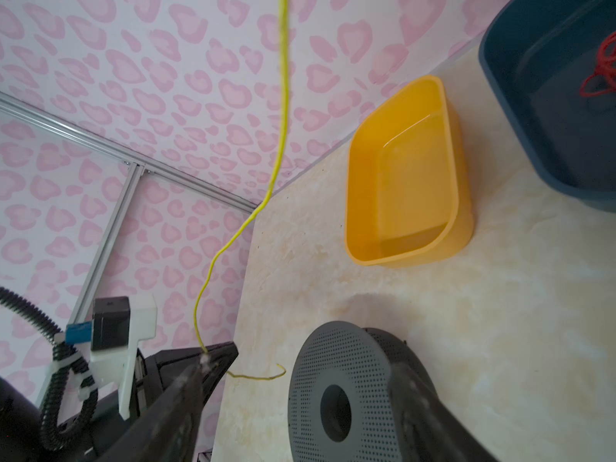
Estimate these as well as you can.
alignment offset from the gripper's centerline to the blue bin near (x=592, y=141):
right by 280 millimeters, up by 50 millimeters
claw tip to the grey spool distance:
319 millimeters
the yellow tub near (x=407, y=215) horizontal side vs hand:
right
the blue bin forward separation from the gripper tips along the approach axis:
185 millimeters
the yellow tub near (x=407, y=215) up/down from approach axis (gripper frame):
down by 65 millimeters
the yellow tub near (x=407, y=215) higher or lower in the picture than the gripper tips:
higher
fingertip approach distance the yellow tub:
290 millimeters
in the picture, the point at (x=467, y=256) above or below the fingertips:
above
